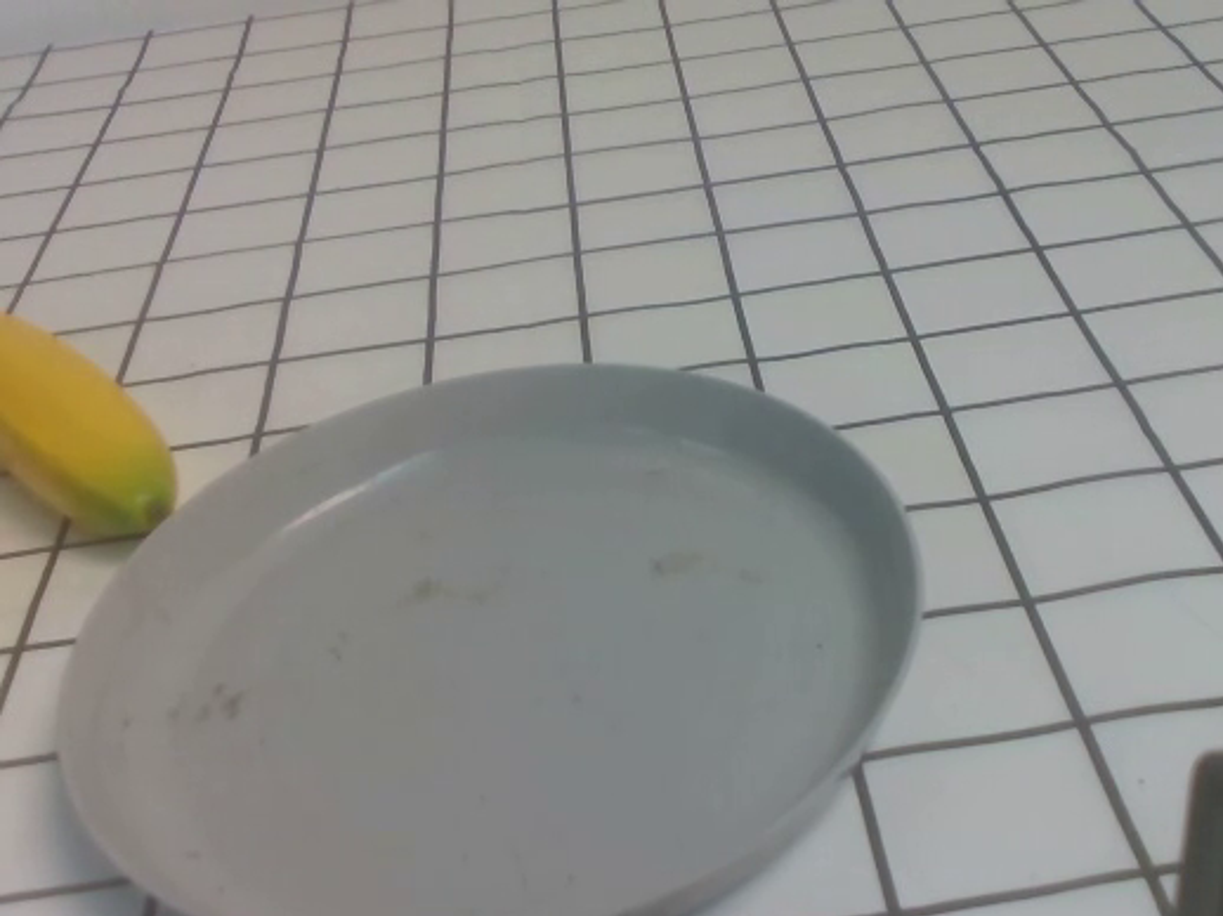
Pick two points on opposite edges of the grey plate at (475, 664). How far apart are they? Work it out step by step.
Real size ~ 18.9 cm
Edges: (59, 762), (916, 585)
Size in the image = sqrt((916 - 59)**2 + (762 - 585)**2) = 875 px
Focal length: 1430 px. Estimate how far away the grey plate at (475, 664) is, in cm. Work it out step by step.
Distance from the camera = focal length * real size / size in the image = 1430 * 18.9 / 875 = 30.9 cm
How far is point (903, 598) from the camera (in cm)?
32.8
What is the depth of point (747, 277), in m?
0.471
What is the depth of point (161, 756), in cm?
32.4
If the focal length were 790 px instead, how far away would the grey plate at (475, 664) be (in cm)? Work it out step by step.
Distance from the camera = focal length * real size / size in the image = 790 * 18.9 / 875 = 17.1 cm
